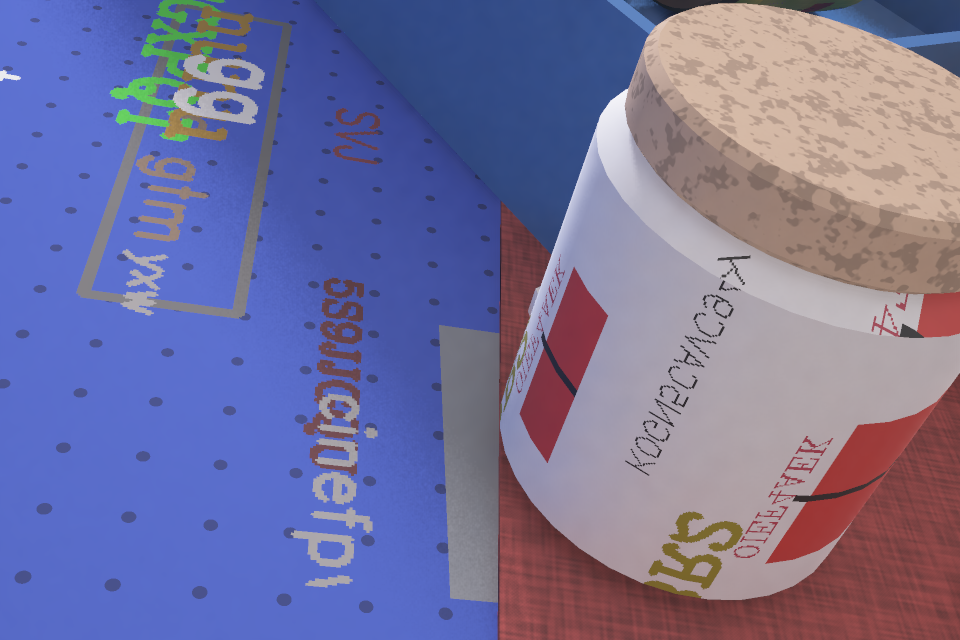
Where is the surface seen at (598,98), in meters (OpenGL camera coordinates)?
(0.031, 0.059, -0.286)

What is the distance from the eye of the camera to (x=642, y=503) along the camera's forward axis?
0.699ft

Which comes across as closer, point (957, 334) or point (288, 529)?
point (957, 334)

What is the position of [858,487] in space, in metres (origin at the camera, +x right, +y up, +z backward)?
(0.074, -0.033, -0.212)

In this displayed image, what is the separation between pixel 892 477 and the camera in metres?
0.278

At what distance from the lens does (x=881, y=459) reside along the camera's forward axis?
20.8 cm

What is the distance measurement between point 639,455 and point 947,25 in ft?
1.301

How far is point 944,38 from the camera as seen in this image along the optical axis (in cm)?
31.3

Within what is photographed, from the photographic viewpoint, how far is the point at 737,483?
203 mm

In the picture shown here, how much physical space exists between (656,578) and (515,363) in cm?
5.7

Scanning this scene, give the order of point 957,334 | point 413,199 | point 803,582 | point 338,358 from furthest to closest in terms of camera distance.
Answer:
1. point 413,199
2. point 338,358
3. point 803,582
4. point 957,334

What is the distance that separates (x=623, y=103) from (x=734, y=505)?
81 mm

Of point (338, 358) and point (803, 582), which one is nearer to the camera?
point (803, 582)

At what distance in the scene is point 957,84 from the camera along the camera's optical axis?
8.46 inches

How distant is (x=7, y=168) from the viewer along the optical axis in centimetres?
29.1

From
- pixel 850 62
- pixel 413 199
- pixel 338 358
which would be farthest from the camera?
pixel 413 199

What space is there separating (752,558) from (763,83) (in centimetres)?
9.4

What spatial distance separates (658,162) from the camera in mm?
187

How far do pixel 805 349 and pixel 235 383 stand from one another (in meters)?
0.132

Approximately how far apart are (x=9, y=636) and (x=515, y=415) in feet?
0.357

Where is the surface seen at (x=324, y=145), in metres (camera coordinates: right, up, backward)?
(-0.048, 0.054, -0.335)

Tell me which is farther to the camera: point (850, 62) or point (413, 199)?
point (413, 199)

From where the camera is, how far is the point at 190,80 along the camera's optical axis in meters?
0.345
